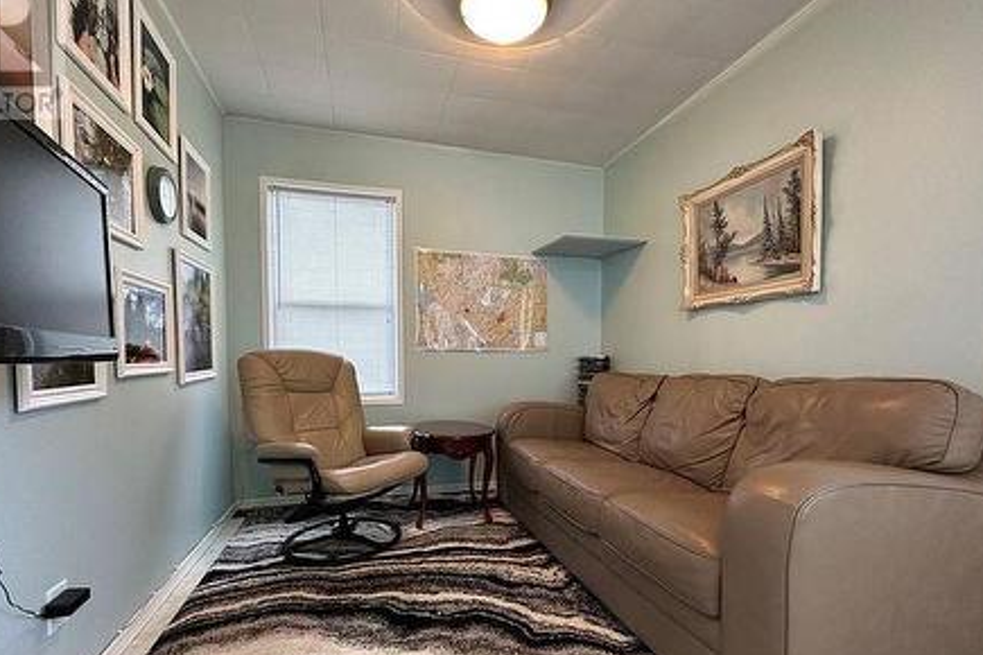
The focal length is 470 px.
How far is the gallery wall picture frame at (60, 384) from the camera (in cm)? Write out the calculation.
Endpoints: (14, 389), (107, 382)
Actual size ≈ 25.0 cm
Size in the image = √((107 − 14)² + (389 − 382)²) = 93 px
Distance from the camera = focal length × actual size / size in the image = 470 × 25.0 / 93 = 126.3 cm
